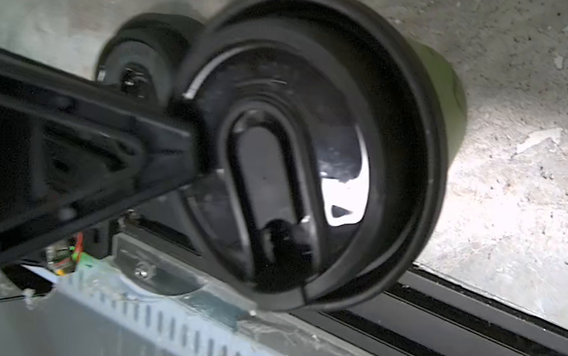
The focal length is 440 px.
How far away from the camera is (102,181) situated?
130mm

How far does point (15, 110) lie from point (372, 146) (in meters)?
0.087

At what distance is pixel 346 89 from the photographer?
10.6cm

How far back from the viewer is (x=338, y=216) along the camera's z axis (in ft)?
0.381

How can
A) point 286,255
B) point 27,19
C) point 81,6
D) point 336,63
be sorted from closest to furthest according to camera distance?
point 336,63 → point 286,255 → point 81,6 → point 27,19

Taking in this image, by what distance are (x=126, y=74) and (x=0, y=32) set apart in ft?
0.500

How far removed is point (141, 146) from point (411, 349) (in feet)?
0.633

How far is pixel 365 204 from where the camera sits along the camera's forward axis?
11.1 centimetres

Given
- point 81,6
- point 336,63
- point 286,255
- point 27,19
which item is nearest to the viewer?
point 336,63

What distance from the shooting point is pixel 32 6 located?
1.148 feet

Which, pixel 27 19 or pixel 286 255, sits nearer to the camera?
pixel 286 255

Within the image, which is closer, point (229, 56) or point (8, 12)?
point (229, 56)

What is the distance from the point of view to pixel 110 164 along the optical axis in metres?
0.131

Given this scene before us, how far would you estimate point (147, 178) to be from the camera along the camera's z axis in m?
0.133

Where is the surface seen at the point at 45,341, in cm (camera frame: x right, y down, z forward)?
(-18.1, 11.9, 43.1)

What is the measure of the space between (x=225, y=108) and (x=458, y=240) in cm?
15.0

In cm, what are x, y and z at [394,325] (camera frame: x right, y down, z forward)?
(6.5, 7.9, 25.2)

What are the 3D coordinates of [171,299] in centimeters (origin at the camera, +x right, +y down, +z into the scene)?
(-7.0, 7.5, 34.0)

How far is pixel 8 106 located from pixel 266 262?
71 mm

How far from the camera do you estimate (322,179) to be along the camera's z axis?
11.6 centimetres

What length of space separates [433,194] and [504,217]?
0.387 feet

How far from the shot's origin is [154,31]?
26.5 cm
